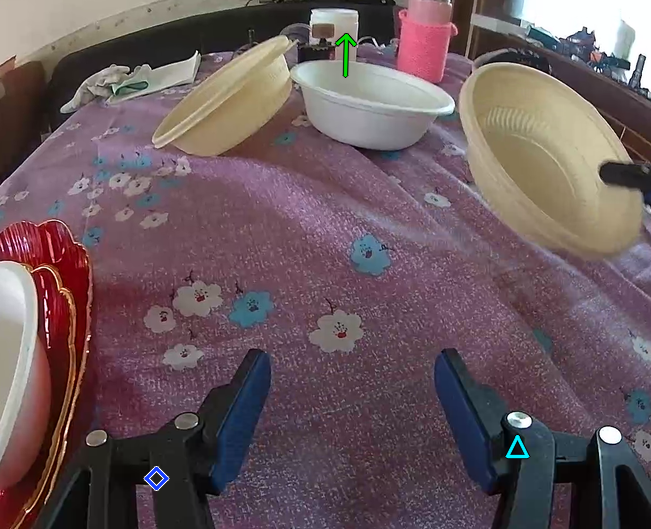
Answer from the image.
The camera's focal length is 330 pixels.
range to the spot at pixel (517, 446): 2 inches
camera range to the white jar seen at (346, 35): 18 inches
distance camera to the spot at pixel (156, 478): 2 inches
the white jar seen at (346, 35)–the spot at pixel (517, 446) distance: 23 inches
